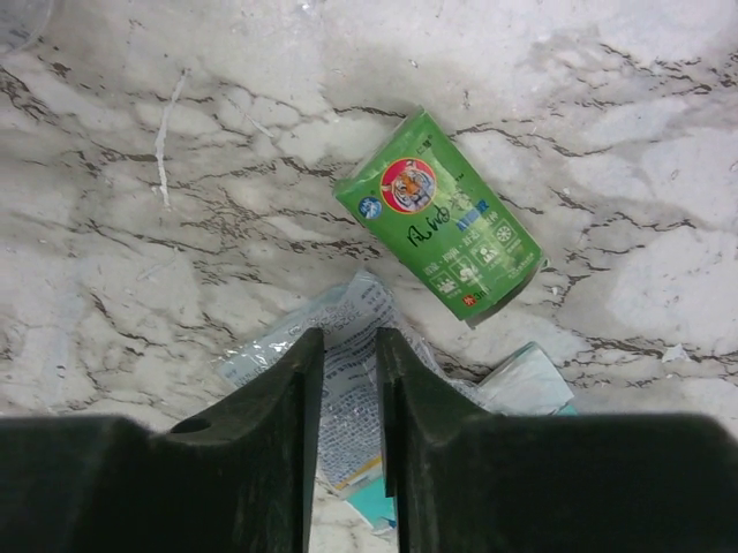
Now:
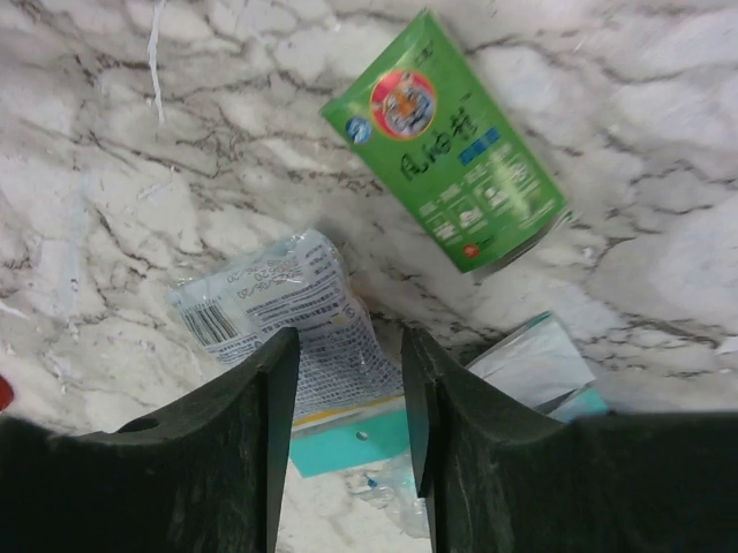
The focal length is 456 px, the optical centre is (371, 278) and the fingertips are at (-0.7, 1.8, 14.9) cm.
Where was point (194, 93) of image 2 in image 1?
[200, 180]
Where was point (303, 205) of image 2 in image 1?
[306, 273]
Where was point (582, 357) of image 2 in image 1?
[563, 378]
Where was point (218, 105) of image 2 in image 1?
[224, 189]
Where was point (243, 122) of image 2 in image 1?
[248, 203]
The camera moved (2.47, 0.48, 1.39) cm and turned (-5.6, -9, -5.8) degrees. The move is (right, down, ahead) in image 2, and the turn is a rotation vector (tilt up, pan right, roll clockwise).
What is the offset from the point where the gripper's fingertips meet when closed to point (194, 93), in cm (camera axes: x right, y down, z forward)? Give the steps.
Match in image 1: (200, 180)
Lens distortion: small
Corrected for the turn = (200, 180) rotated by (5.6, 9, 5.8) degrees = (287, 124)
Shift in x = 287 - 194 = 93 px
Pixels from centre = 287 - 371 = -84 px
Depth = (focal length * move right - pixels from centre * move ahead) / shift = (456 * 2.47 - (-84) * 1.39) / 93 = (1126.32 - (-116.76)) / 93 = 1243.08 / 93 = 13.4 cm
Right of the camera = (x - centre x) * depth / focal length = (194 - 371) * 13.4 / 456 = -5.2 cm
Down from the camera = (y - centre y) * depth / focal length = (93 - 278) * 13.4 / 456 = -5.4 cm
Offset = (right, down, depth) - fingertips = (-5.2, -5.4, 13.4) - (-0.7, 1.8, 14.9) = (-4.5, -7.2, -1.5) cm
If I closed now, would that point be between the fingertips? no
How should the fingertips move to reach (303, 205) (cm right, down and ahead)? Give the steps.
Match in image 1: (306, 273)
Lens distortion: small
Corrected for the turn = (306, 273) rotated by (5.6, 9, 5.8) degrees = (381, 226)
Shift in x = 381 - 303 = 78 px
Pixels from centre = 381 - 371 = 10 px
Depth = (focal length * move right - pixels from centre * move ahead) / shift = (456 * 2.47 - 10 * 1.39) / 78 = (1126.32 - 13.9) / 78 = 1112.42 / 78 = 14.3 cm
Right of the camera = (x - centre x) * depth / focal length = (303 - 371) * 14.3 / 456 = -2.1 cm
Down from the camera = (y - centre y) * depth / focal length = (205 - 278) * 14.3 / 456 = -2.3 cm
Offset = (right, down, depth) - fingertips = (-2.1, -2.3, 14.3) - (-0.7, 1.8, 14.9) = (-1.4, -4.1, -0.6) cm
If I closed now, would that point be between the fingertips? no
